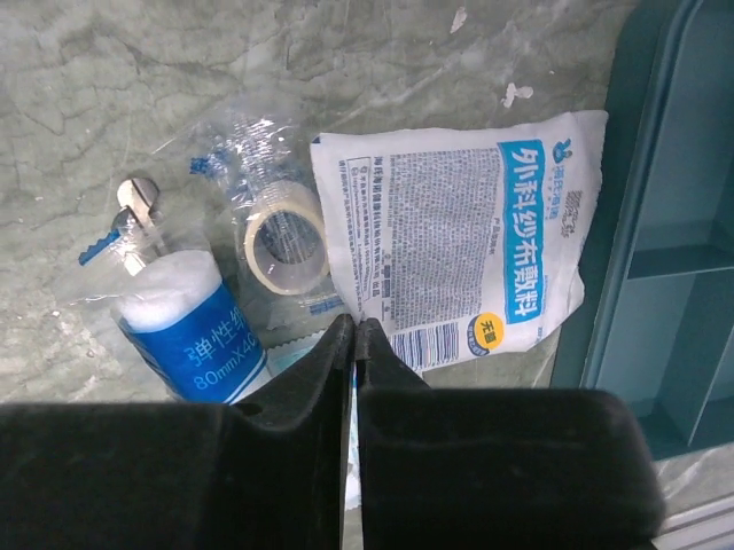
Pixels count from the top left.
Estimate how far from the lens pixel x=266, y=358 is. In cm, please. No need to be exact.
15 centimetres, roughly.
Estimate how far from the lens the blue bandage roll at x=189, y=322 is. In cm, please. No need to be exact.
12 centimetres, roughly.
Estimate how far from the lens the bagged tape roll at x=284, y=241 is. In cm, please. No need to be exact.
15 centimetres, roughly.
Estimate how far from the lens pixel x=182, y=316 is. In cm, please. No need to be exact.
12 centimetres, roughly.
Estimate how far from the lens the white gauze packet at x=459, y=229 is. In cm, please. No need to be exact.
16 centimetres, roughly.
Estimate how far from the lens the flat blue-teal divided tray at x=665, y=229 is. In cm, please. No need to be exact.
20 centimetres, roughly.
